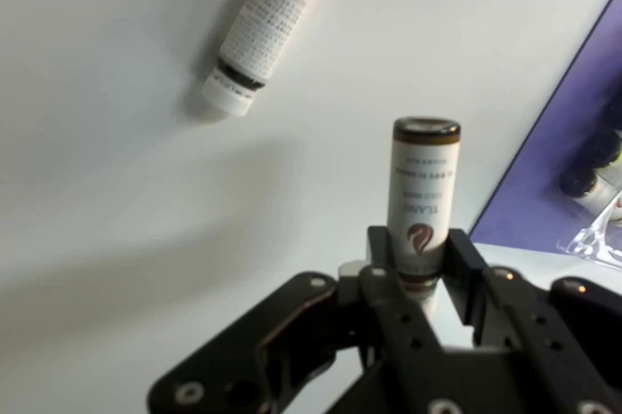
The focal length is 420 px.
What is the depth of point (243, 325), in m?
0.101
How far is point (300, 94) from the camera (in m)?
0.213
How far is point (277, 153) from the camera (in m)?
0.227
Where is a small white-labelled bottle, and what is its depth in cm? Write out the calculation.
Location: (423, 189)
Opposite edges: (413, 292), (428, 117)
Size in pixels = √((428 - 413)² + (292 - 117)²) = 176 px
Real size ≈ 6.5 cm
Depth = focal length · real size / size in pixels = 420 · 6.5 / 176 = 15.5 cm
